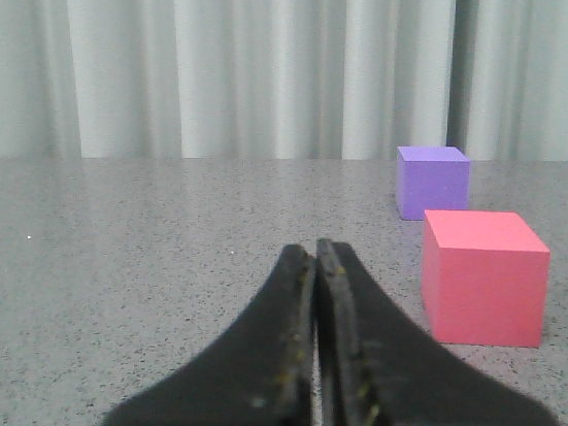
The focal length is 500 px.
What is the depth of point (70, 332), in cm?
31.0
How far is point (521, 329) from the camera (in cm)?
29.1
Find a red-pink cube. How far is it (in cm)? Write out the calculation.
Position in the image: (483, 279)
Edges: (481, 345), (487, 212)
Size in the image = √((487 − 481)² + (345 − 212)²) = 133 px
True size ≈ 8.2 cm
Distance = focal length × true size ÷ size in the image = 500 × 8.2 ÷ 133 = 30.8 cm
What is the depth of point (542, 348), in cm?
29.4
